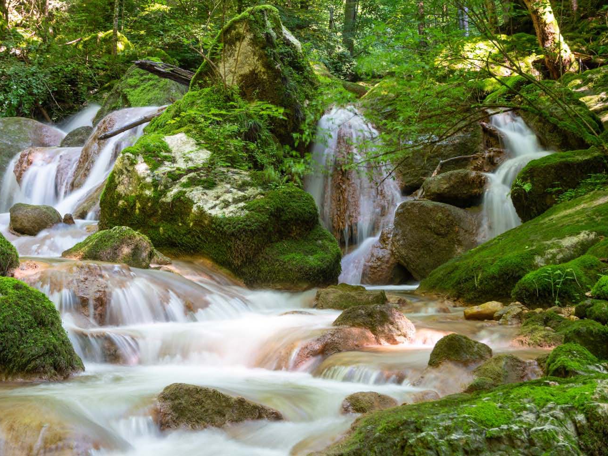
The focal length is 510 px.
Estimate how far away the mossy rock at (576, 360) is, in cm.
327.1
